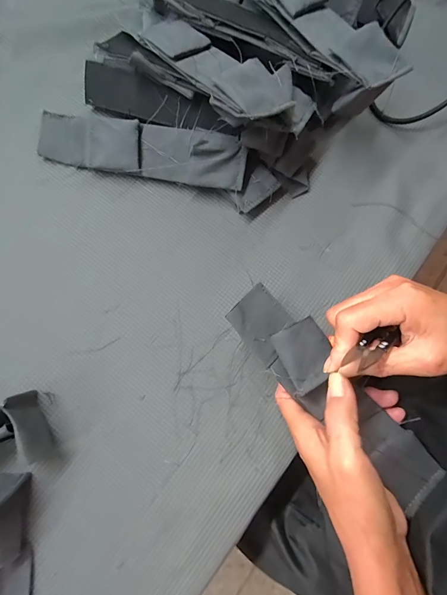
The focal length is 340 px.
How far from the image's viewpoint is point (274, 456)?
0.933 ft

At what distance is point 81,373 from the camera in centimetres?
29.2

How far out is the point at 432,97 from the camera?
1.212 ft

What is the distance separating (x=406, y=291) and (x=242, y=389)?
156 millimetres

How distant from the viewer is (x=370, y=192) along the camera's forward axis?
0.34m

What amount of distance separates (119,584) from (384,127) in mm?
481

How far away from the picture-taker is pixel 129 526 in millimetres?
275

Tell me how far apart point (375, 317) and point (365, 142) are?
22.4 cm

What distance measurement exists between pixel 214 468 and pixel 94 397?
0.12 meters

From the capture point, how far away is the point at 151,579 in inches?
10.49

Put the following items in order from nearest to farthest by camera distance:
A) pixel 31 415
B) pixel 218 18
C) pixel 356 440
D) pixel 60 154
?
pixel 356 440 → pixel 31 415 → pixel 218 18 → pixel 60 154

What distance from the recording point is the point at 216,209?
1.079 feet

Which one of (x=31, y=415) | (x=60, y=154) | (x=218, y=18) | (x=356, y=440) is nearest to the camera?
(x=356, y=440)

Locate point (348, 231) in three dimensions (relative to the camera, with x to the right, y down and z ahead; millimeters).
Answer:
(122, -64, 328)

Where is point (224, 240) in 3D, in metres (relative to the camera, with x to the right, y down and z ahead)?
(0.001, -0.055, 0.323)

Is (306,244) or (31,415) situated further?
(306,244)

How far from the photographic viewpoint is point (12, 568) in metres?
0.26

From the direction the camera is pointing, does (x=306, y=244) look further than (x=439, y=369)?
Yes

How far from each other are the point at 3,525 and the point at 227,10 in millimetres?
452

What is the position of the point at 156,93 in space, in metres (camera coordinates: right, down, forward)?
(-0.061, -0.188, 0.310)

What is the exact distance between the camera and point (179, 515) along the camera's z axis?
27.6 centimetres

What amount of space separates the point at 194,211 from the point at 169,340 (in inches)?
4.96

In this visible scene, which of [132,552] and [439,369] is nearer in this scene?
[439,369]
